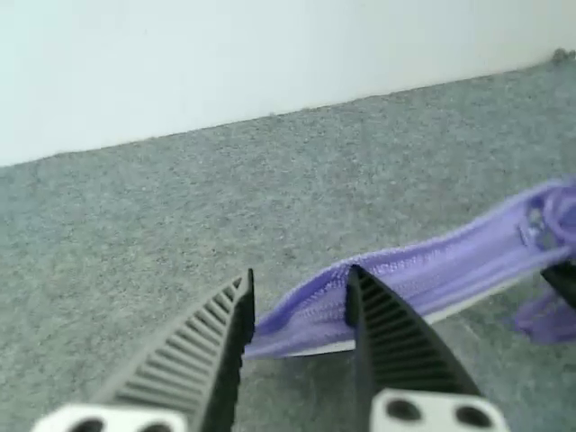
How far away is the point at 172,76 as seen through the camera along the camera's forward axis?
493 millimetres

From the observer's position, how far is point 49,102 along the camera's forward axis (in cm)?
46.1

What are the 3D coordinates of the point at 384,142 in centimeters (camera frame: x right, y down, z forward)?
(12.2, -9.2, 50.7)

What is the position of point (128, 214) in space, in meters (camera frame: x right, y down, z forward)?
(-0.167, -0.002, 0.429)

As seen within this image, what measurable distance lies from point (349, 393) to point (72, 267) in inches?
10.79

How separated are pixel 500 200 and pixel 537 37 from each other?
40.4 cm

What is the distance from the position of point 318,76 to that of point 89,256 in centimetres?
37.4

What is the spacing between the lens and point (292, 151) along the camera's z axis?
0.50 meters

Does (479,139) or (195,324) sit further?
(479,139)

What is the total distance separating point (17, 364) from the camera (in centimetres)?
31.9

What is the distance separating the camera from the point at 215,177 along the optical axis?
18.37 inches

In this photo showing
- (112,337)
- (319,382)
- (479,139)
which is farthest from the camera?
(479,139)

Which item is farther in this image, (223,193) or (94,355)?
(223,193)

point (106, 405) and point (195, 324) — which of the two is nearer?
point (106, 405)

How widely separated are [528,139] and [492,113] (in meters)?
0.06

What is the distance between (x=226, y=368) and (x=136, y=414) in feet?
0.09

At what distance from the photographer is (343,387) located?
0.30 m

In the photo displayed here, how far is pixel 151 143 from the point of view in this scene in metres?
0.52

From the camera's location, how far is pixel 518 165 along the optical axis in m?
0.47

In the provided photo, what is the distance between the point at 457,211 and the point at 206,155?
29.3 centimetres

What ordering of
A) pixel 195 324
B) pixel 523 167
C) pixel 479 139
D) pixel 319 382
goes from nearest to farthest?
pixel 195 324 < pixel 319 382 < pixel 523 167 < pixel 479 139

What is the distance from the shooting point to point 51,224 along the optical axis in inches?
16.66

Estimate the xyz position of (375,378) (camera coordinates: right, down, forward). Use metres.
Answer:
(0.019, 0.035, 0.088)
